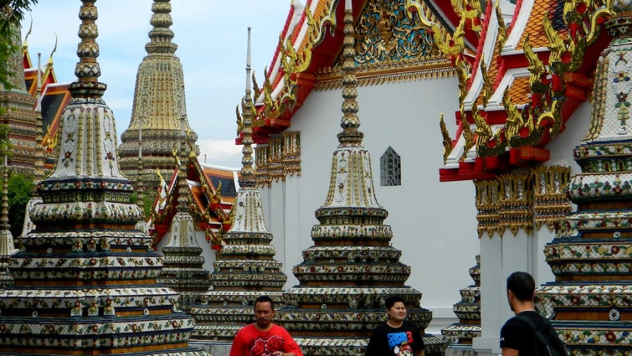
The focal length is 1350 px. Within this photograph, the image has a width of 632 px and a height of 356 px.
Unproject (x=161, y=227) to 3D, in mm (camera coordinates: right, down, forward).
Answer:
(-3173, 1007, 27719)

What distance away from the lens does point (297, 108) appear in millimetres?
23016

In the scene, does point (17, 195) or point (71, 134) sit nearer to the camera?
point (71, 134)

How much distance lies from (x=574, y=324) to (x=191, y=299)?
579 inches

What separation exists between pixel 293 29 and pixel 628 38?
1527 centimetres

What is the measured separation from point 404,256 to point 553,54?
9075 millimetres

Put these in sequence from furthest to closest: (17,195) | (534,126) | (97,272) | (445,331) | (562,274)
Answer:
(17,195), (445,331), (534,126), (97,272), (562,274)

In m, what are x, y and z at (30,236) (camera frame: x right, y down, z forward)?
(-2.34, 0.48, 11.07)

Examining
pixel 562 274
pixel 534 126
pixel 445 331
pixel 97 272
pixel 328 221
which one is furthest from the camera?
pixel 445 331

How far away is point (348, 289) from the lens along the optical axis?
14.8 m

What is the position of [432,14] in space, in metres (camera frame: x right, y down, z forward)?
(1.84, -2.57, 21.25)

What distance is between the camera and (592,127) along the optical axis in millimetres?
8789

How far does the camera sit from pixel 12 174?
38.6 metres

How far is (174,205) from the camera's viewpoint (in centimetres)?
2741

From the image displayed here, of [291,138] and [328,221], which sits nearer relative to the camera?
[328,221]

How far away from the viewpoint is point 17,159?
4200 centimetres

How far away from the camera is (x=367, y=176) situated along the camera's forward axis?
50.6ft

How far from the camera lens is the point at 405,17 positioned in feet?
70.9

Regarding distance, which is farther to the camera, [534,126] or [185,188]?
[185,188]

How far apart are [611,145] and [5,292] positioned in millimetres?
5136

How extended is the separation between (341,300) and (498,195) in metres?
2.05

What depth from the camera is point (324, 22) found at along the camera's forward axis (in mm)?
21734

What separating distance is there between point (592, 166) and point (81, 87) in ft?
15.6
